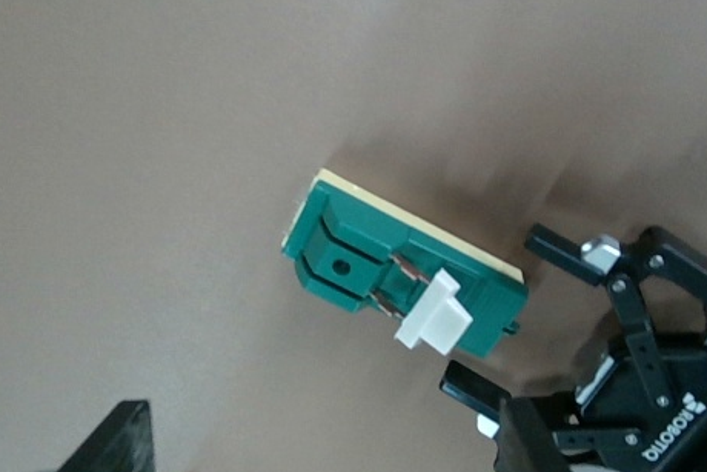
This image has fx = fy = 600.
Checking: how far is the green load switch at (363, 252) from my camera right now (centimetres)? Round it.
27 cm
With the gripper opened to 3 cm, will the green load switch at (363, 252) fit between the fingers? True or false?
false
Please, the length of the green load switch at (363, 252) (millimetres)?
123 mm
